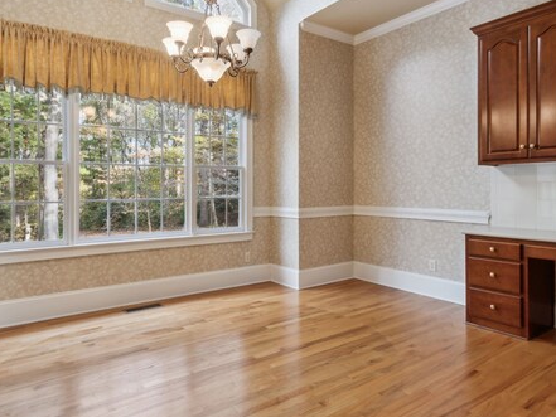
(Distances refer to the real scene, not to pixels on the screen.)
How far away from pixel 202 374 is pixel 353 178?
11.5ft

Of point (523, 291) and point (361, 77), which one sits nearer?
point (523, 291)

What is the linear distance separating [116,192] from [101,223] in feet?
1.16

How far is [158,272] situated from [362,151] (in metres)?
2.98

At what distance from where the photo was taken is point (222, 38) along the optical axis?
103 inches

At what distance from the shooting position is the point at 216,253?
185 inches

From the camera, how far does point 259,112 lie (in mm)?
4975

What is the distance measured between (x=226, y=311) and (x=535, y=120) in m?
3.16

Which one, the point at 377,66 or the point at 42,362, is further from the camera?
the point at 377,66

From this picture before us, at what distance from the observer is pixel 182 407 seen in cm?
223

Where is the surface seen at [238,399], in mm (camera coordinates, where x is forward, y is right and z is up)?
(2323, -233, -1104)

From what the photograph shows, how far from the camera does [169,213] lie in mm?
4385

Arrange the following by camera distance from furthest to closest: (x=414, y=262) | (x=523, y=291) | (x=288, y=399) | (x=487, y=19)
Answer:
(x=414, y=262)
(x=487, y=19)
(x=523, y=291)
(x=288, y=399)

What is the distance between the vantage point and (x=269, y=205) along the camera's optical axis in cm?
517

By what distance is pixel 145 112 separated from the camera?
4.12 meters

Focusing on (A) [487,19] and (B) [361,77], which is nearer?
(A) [487,19]

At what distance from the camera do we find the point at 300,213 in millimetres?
4818

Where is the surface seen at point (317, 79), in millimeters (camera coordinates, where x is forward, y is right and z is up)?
(4890, 474, 1606)

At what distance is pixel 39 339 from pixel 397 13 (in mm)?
4912

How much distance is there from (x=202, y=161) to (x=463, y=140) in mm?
2836

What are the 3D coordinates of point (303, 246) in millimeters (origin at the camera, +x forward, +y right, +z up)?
(4866, 292, -453)

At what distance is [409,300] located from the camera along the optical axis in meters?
4.40

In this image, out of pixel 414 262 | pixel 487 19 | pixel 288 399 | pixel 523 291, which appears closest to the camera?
pixel 288 399
